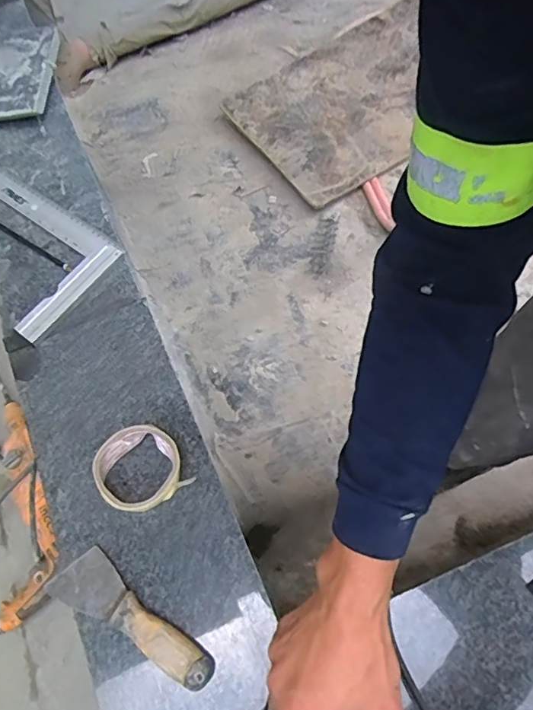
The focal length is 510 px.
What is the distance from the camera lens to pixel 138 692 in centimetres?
44.9

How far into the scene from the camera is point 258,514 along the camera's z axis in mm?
1077

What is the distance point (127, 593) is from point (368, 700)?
23.4 centimetres

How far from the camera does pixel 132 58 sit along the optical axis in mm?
1834

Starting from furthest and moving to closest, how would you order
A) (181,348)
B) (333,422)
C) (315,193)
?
1. (315,193)
2. (181,348)
3. (333,422)

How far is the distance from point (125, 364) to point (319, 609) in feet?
1.128

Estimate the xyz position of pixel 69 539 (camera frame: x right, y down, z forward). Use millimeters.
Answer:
(-201, 188, 507)

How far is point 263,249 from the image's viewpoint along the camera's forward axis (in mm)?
1401

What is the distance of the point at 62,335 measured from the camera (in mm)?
613

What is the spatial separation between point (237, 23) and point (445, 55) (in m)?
1.882

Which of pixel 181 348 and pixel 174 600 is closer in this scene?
pixel 174 600

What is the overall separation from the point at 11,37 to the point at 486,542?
126.4 centimetres

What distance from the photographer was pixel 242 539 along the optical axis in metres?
0.502

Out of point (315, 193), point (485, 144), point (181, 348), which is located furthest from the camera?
point (315, 193)

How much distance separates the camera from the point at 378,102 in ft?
5.077

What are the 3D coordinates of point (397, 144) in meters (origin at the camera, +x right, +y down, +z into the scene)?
(0.362, -0.583, 1.467)

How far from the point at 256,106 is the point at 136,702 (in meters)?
1.541

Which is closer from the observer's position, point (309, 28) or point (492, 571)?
point (492, 571)

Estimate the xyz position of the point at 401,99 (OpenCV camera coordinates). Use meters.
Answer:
(0.392, -0.747, 1.548)

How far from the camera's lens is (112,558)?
497 millimetres

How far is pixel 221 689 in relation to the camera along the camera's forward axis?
1.475 feet

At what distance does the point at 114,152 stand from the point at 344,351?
1008 mm
